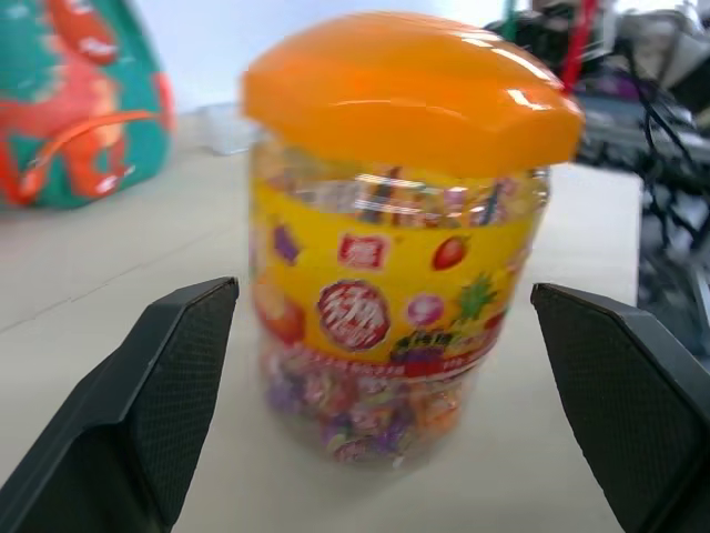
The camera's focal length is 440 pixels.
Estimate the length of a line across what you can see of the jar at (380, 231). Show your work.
Real size ≈ 11.1 cm
Edge pixels: (249, 176), (515, 288)
Size in the image = √((515 − 249)² + (288 − 176)²) = 289 px
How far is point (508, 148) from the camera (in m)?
0.126
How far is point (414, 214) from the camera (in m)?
0.132
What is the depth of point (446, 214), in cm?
13.4
